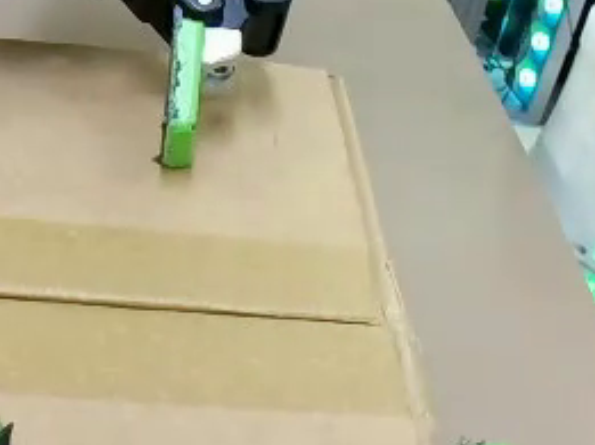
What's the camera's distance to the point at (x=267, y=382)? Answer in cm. Looks like 18.1 centimetres.
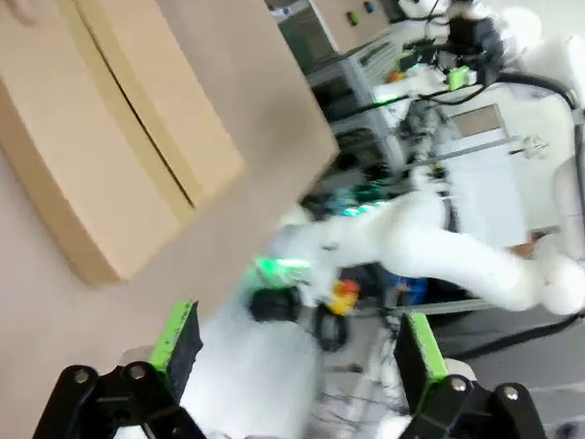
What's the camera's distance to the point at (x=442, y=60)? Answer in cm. Looks like 48.6 centimetres.
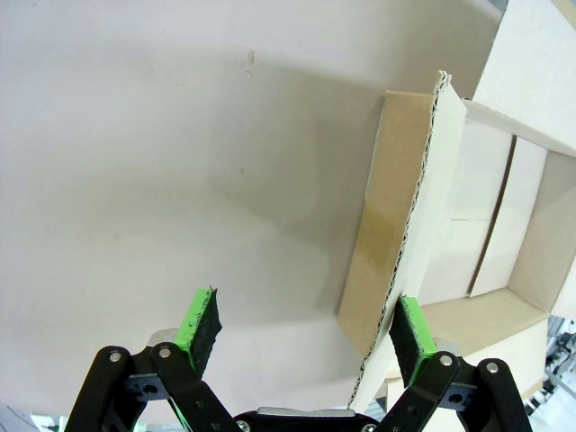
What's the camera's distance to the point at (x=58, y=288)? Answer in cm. Looks like 24.5 centimetres.
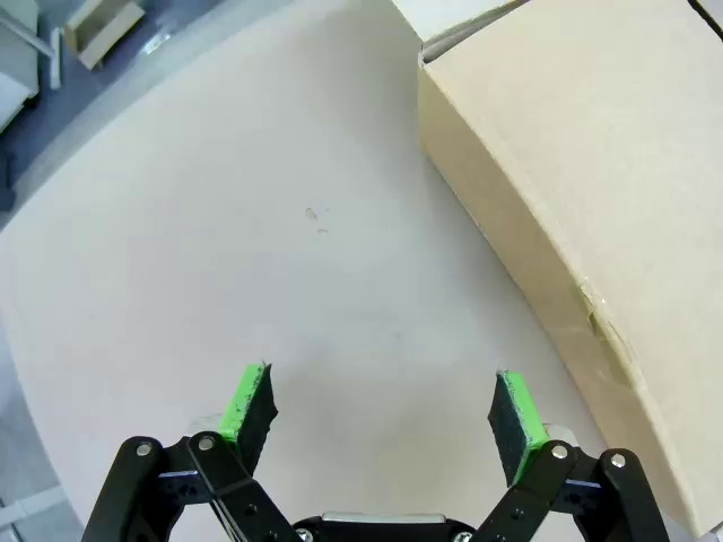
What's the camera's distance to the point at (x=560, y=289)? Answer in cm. Looks like 15.4 centimetres.
